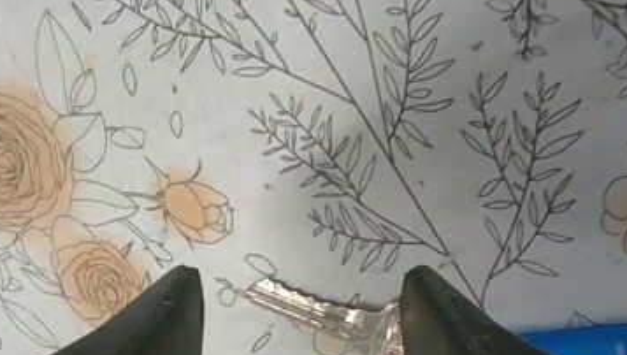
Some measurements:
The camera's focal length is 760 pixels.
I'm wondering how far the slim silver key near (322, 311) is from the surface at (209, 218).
About 3.6 centimetres.
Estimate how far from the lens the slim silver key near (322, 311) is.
About 18.6 centimetres.
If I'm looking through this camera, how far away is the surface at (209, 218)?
About 18.7 centimetres.
